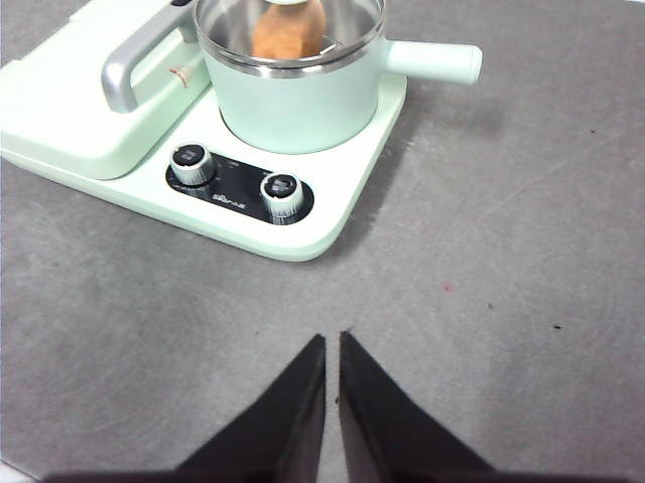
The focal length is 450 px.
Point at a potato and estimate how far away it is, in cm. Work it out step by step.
Position in the image: (287, 28)
Endpoints: (254, 29), (326, 29)
Size in pixels = 326 − 254 = 72 px
Physical size ≈ 6.0 cm
Distance from the camera = focal length × physical size ÷ size in pixels = 450 × 6.0 ÷ 72 = 37.5 cm
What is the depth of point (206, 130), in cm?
42.6
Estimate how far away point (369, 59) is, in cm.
36.1
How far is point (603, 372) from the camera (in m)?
0.35
